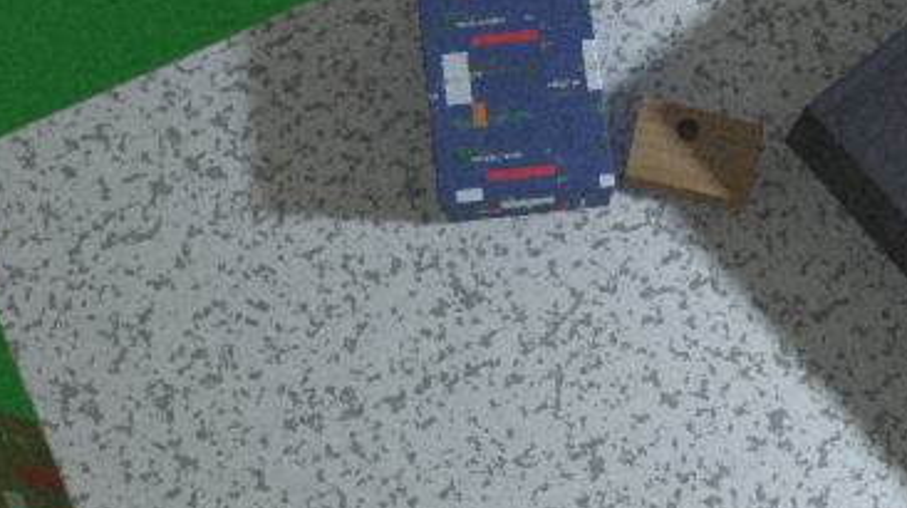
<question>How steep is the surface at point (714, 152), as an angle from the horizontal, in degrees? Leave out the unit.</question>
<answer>0</answer>
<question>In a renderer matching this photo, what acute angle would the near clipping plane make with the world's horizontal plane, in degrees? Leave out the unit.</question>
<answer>12</answer>
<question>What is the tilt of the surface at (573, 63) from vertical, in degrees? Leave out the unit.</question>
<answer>90</answer>
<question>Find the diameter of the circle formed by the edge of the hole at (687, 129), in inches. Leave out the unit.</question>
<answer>0.5</answer>
